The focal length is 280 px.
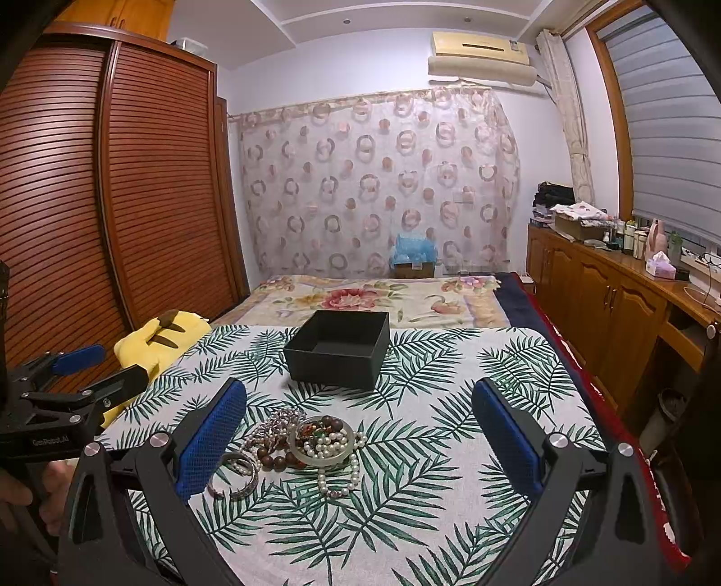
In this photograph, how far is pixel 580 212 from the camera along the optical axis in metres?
1.24

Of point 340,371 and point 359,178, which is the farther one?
point 359,178

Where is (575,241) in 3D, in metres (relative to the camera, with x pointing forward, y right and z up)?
(1.282, 1.318, 0.381)

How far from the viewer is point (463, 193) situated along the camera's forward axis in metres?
1.93

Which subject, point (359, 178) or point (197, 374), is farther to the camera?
point (359, 178)

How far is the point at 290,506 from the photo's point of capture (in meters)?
0.21

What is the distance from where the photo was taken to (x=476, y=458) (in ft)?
0.78

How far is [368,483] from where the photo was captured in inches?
9.16

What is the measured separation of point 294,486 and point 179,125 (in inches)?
55.88

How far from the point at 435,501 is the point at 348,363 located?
20.2cm

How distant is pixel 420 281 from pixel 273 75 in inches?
86.29

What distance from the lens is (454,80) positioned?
1.57 m

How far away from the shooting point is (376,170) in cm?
199.2

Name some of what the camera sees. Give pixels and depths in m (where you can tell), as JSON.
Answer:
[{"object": "leaf-print cloth", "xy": [451, 496], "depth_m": 0.204}, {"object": "wardrobe", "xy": [113, 180]}]

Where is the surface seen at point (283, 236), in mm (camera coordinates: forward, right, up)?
(2305, -654, 586)

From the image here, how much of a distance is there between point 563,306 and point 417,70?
6.815 feet

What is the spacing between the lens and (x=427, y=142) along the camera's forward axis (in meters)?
1.83
